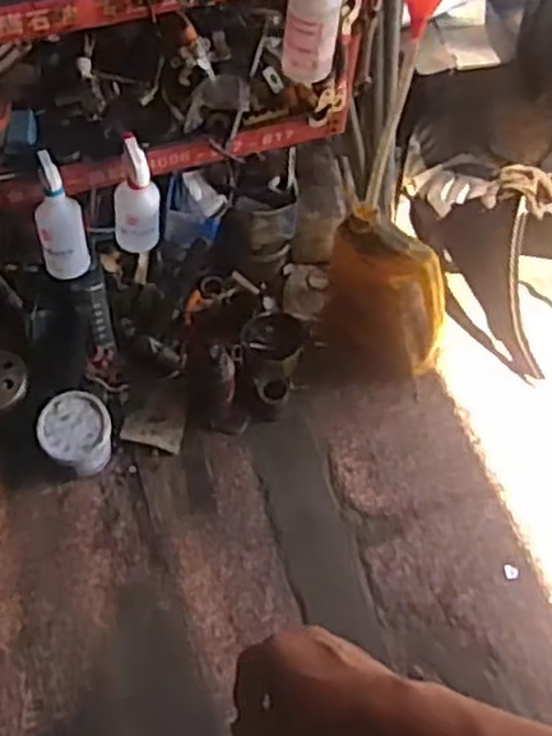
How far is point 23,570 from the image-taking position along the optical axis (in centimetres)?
138.6

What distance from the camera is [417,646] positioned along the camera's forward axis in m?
1.373

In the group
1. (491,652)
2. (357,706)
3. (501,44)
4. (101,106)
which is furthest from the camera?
(501,44)

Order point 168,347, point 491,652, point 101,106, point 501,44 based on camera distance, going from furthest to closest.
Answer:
point 501,44, point 168,347, point 491,652, point 101,106

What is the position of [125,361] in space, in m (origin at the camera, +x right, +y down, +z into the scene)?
(-0.269, -0.013, 1.502)

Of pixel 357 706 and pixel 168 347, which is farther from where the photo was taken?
pixel 168 347

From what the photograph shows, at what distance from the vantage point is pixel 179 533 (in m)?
1.413

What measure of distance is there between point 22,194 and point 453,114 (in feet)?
3.177

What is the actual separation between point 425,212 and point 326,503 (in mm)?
632

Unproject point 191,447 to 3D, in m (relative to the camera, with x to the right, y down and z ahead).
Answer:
(-0.147, 0.128, 1.469)

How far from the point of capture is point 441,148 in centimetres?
179.9

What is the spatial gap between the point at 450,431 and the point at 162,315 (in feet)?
1.742

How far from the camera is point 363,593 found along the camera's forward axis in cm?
139.9

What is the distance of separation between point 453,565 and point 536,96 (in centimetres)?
99.7

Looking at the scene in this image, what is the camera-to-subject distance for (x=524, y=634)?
137.9cm

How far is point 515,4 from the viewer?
2.043m

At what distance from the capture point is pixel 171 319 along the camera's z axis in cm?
152.7

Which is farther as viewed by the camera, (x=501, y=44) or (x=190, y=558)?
(x=501, y=44)

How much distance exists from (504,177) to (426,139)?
0.984 ft

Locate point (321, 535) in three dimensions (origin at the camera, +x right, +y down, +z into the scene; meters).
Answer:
(0.065, 0.255, 1.430)

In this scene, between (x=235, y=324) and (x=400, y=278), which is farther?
(x=235, y=324)

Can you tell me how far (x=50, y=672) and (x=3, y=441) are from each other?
363mm

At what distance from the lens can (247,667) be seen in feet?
1.922
